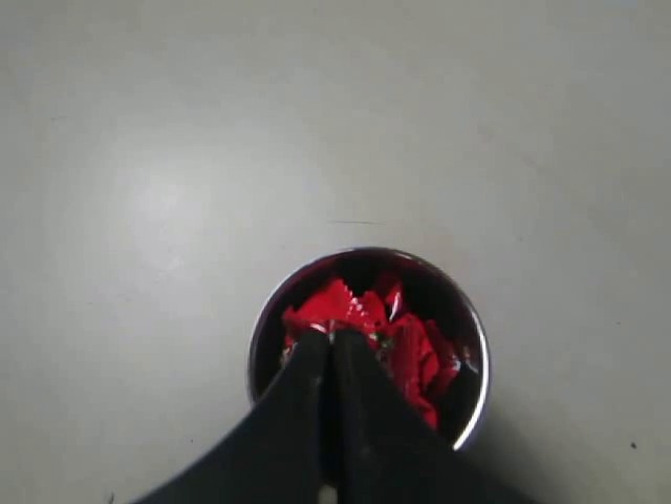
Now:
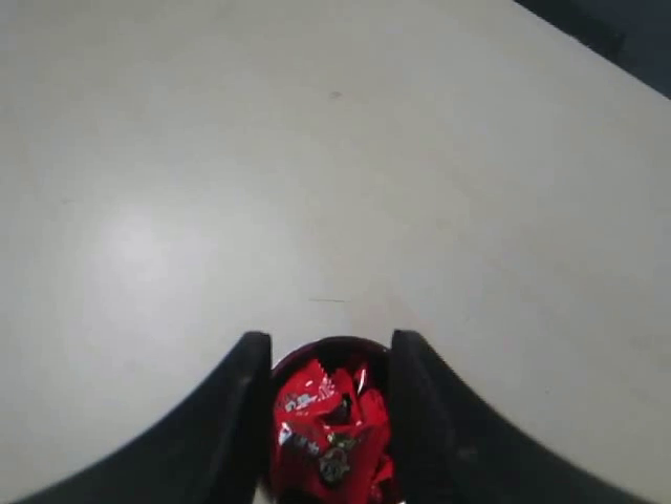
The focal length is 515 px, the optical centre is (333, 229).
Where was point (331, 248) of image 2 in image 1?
[354, 161]
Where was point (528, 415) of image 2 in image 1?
[592, 346]
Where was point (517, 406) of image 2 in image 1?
[577, 336]
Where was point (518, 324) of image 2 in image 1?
[578, 243]
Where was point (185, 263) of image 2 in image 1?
[186, 180]
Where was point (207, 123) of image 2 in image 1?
[211, 27]
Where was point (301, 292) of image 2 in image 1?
[319, 210]
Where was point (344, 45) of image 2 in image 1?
out of view
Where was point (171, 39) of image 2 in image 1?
out of view
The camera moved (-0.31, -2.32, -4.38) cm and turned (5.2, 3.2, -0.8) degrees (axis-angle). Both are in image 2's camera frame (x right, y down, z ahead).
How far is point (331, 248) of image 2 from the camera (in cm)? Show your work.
Match in image 1: (354, 161)
Lens distortion: small
Corrected for the turn = (354, 161) rotated by (-5.2, -3.2, 0.8) degrees = (326, 208)
Shift in y = 208 − 248 = -40 px
Pixels from centre = 208 − 229 = -21 px
Depth = (focal length × move down − pixels from centre × move ahead) ÷ shift = (515 × (-2.32) − (-21) × (-4.38)) ÷ (-40) = (-1194.8 − 91.98) ÷ (-40) = -1286.78 ÷ (-40) = 32.2 cm
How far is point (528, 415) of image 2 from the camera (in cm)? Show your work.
Match in image 1: (592, 346)
Lens distortion: small
Corrected for the turn = (592, 346) rotated by (-5.2, -3.2, 0.8) degrees = (561, 396)
Shift in x = 561 − 528 = 33 px
Pixels from centre = 561 − 333 = 228 px
Depth = (focal length × move right − pixels from centre × move ahead) ÷ shift = (515 × (-0.31) − 228 × (-4.38)) ÷ 33 = (-159.65 − (-998.64)) ÷ 33 = 838.99 ÷ 33 = 25.4 cm
